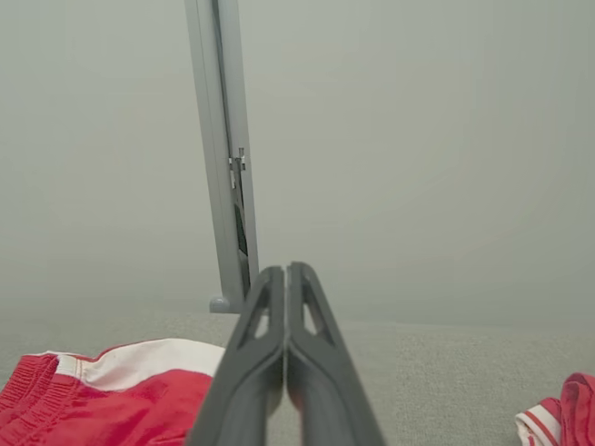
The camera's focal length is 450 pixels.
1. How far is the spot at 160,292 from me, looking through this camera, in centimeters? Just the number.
79.6
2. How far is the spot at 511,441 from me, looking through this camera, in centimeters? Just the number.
28.4
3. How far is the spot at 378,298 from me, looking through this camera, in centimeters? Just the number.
72.6
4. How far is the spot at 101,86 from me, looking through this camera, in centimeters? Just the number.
69.3
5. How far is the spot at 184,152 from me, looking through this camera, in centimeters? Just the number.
70.3
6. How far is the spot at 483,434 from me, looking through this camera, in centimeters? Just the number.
28.9
